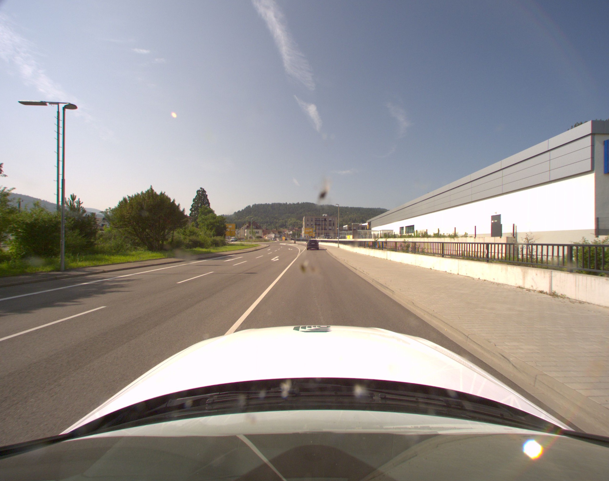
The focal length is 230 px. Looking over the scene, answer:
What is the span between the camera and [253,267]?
13048 mm

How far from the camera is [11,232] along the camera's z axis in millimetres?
12029

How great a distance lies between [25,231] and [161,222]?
35.6 ft

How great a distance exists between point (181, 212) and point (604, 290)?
2677 centimetres

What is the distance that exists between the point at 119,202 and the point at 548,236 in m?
34.8

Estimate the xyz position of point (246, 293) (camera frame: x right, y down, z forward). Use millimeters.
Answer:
(-1839, 1583, 6750)

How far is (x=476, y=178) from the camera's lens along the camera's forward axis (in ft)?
78.0

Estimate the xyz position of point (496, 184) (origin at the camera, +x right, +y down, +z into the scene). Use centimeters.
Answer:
(1743, -503, 2119)

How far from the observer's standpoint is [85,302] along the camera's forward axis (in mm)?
5936

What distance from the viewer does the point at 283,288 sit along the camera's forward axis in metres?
7.37

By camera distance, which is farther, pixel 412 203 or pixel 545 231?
pixel 412 203

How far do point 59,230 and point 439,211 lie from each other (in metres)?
38.2

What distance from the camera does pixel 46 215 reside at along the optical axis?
13506 mm

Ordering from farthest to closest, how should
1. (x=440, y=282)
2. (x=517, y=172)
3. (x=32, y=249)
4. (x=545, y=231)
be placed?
(x=517, y=172), (x=545, y=231), (x=32, y=249), (x=440, y=282)

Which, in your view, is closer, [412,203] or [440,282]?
[440,282]

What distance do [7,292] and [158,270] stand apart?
5540 mm

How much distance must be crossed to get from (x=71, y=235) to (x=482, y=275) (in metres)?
23.5

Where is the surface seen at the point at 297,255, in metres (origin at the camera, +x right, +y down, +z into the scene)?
(-1.10, 1.65, 22.84)

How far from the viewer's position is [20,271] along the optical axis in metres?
10.0

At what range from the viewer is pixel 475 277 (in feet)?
27.5

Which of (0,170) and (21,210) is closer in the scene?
(0,170)

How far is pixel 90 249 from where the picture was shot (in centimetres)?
1754

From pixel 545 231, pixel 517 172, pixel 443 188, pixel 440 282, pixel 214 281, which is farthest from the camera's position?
pixel 443 188
